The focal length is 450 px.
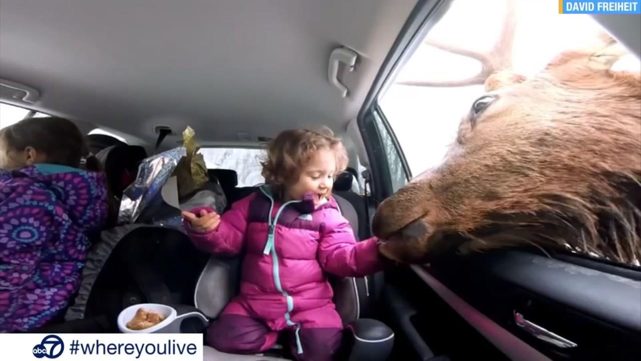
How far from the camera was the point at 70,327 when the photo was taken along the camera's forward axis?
113 cm

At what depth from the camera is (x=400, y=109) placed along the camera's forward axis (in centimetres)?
125

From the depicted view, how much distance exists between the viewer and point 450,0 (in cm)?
90

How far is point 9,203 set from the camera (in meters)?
1.20

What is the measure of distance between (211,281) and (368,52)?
0.76 m

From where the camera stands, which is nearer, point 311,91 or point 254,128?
point 311,91

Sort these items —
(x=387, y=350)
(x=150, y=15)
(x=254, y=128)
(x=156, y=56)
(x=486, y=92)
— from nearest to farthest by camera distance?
(x=486, y=92)
(x=387, y=350)
(x=150, y=15)
(x=156, y=56)
(x=254, y=128)

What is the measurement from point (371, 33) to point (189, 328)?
863 mm

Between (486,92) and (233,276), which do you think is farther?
(233,276)

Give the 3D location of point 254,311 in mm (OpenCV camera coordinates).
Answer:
(-167, 328, 1139)

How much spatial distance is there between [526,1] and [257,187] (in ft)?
2.92

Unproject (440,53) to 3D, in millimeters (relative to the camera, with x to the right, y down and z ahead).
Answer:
(251, -266, 950)

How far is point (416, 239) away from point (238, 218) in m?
0.66

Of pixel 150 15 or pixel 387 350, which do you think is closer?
pixel 387 350

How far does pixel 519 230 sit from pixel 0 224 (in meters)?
1.24

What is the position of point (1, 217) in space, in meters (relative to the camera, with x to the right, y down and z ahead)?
(-0.83, 0.10, 1.18)

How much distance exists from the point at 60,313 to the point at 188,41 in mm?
843

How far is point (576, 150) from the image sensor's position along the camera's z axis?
52cm

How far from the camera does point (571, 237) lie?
1.90ft

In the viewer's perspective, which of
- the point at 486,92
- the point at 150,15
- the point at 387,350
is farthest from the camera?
the point at 150,15

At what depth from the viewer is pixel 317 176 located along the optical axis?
3.90 ft

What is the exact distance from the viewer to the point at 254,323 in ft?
3.70

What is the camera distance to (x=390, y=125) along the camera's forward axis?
1.38m
